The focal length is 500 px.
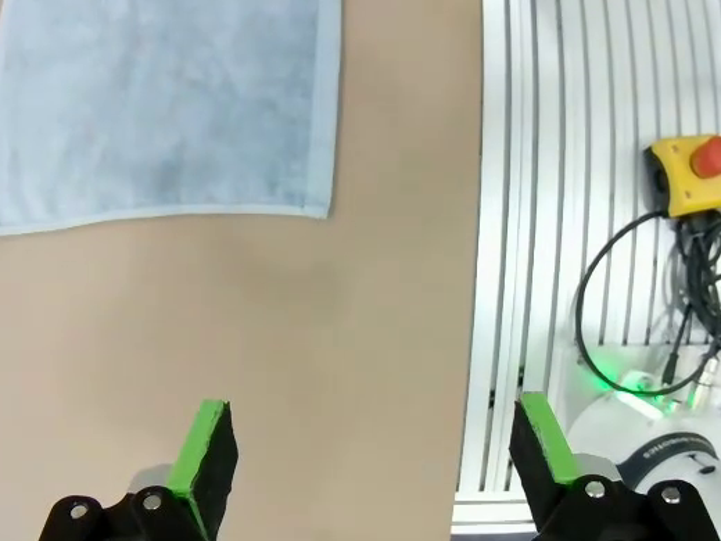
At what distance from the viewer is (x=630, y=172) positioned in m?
0.485

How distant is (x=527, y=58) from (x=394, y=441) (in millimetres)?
401

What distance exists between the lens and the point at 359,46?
357 mm

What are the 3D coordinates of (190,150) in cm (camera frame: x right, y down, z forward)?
(-13.3, -9.3, 37.1)

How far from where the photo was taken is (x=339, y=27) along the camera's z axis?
356 millimetres

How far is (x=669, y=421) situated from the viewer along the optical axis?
0.407 m

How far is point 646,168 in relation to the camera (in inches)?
19.04

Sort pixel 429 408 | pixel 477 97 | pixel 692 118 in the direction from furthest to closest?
1. pixel 692 118
2. pixel 429 408
3. pixel 477 97

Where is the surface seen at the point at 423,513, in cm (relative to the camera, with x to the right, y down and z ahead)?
(5.2, 20.5, 38.9)

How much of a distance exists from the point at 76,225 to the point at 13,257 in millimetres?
84

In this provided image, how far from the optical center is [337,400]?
0.383 metres

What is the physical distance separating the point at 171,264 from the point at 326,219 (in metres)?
0.129

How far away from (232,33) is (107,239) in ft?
0.639

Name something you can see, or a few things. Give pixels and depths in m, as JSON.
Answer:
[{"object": "yellow emergency stop button", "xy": [689, 171], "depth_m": 0.421}, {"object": "towel", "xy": [162, 67], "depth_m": 0.366}]

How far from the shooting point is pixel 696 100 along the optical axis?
472mm

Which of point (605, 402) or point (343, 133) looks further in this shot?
point (605, 402)

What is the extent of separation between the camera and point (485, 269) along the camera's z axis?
501 mm

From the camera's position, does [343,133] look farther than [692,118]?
No
